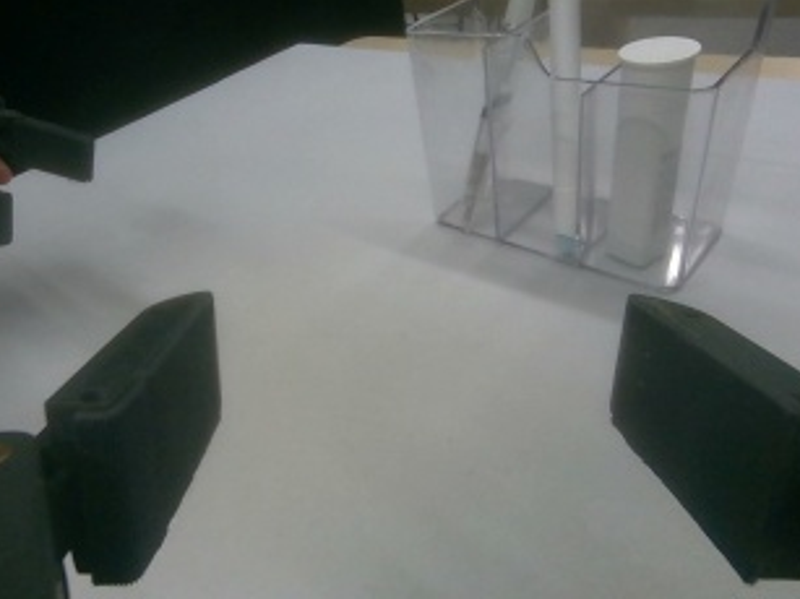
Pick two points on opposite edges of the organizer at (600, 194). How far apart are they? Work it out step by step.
Physical size ≈ 13.0 cm
Edge pixels: (425, 143), (740, 137)
Size in pixels = √((740 − 425)² + (143 − 137)²) = 315 px
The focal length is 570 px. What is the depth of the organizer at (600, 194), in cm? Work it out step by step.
Distance = focal length × physical size / size in pixels = 570 × 13.0 / 315 = 23.5 cm
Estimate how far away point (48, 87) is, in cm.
93.7
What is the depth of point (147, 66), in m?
1.05
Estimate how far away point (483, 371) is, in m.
0.22
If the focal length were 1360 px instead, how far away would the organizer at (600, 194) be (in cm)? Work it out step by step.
Distance = focal length × physical size / size in pixels = 1360 × 13.0 / 315 = 56.1 cm
